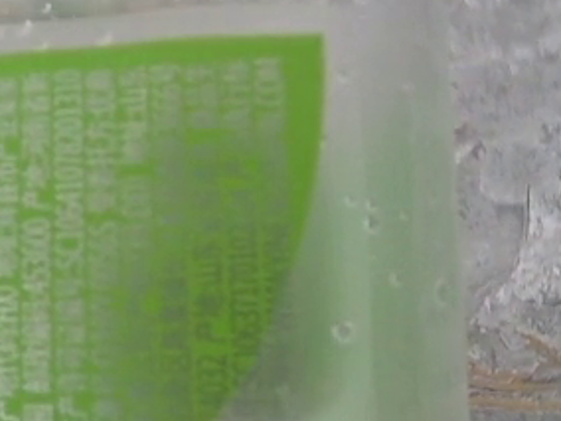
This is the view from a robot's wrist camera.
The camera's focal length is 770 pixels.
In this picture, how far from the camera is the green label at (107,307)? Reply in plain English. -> As far as I can tell, the green label at (107,307) is 5.0 cm from the camera.
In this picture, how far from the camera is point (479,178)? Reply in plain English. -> As far as I can tell, point (479,178) is 21.4 cm from the camera.
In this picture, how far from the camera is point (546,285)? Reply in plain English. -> As far as I can tell, point (546,285) is 20.4 cm from the camera.
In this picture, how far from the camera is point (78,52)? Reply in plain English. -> As far as I can tell, point (78,52) is 5.2 cm from the camera.
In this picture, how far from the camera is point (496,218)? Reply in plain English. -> As far as I can tell, point (496,218) is 21.0 cm from the camera.
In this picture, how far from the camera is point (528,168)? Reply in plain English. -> As far as I can tell, point (528,168) is 21.5 cm from the camera.
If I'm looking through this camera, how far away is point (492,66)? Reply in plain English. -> The distance from the camera to point (492,66) is 22.5 cm.
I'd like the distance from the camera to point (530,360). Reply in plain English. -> Point (530,360) appears at a camera distance of 19.8 cm.
